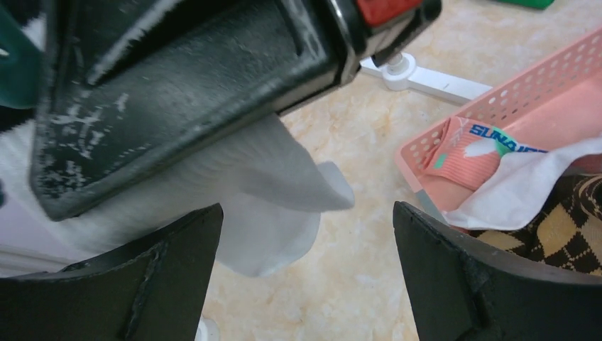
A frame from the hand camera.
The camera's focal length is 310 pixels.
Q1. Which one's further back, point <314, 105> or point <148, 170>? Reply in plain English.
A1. Point <314, 105>, it's more distant.

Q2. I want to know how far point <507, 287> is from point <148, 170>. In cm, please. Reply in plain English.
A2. ~8.3 cm

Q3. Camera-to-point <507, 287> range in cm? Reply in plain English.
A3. It's about 6.4 cm away.

